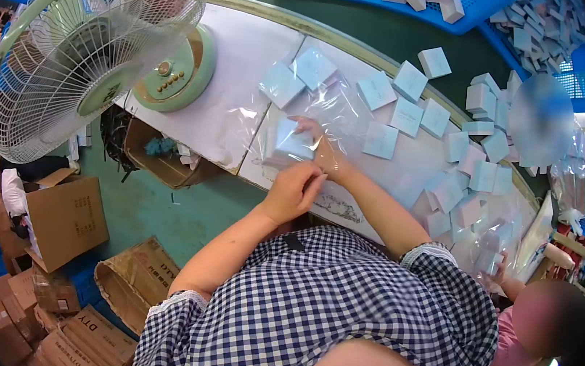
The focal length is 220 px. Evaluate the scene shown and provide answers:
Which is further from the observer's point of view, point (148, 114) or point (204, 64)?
point (148, 114)

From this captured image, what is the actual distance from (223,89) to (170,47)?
0.19 meters

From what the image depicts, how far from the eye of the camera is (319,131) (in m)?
0.42

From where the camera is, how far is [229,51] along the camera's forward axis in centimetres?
47.9

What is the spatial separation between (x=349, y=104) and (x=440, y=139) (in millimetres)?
263

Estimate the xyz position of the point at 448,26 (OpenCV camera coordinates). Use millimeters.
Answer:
(464, -431, 406)

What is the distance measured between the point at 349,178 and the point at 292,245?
16.0 cm

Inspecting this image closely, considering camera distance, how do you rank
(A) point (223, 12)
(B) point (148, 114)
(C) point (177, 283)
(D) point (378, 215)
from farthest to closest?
1. (B) point (148, 114)
2. (A) point (223, 12)
3. (D) point (378, 215)
4. (C) point (177, 283)

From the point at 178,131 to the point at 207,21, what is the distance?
32.3 centimetres

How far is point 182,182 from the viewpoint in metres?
0.72

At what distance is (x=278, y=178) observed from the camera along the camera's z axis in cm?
36.8

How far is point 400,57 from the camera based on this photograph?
17.84 inches

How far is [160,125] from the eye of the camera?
1.749 ft

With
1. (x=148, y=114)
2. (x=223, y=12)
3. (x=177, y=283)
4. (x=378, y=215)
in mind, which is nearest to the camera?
(x=177, y=283)

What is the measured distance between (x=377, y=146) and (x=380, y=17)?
0.34 metres

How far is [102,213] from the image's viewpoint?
4.509ft

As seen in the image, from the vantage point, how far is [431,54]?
418 millimetres

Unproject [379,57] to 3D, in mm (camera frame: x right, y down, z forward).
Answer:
(218, -299, 455)

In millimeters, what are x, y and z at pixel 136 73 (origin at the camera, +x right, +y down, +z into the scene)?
(-426, -292, 444)

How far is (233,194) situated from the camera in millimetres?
1360

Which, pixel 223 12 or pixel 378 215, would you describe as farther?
pixel 223 12

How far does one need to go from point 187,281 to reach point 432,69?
0.71 metres
